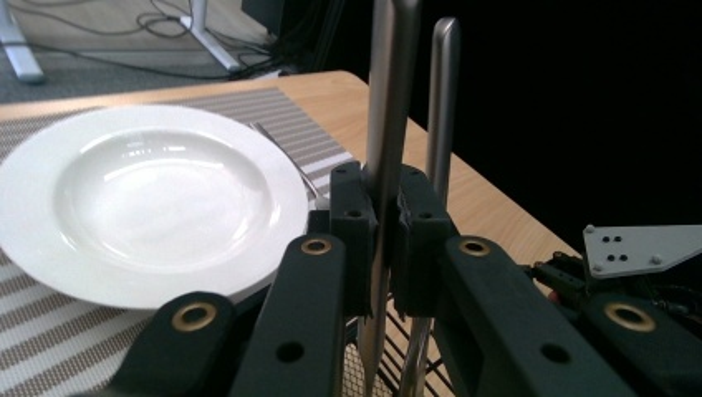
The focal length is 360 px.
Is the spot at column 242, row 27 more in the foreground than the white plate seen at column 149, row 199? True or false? False.
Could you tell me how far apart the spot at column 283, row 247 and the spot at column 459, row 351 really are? roughly 20.9 cm
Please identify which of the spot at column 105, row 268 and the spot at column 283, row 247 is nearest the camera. The spot at column 105, row 268, I think.
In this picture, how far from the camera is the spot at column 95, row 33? Approximately 153.0 cm.
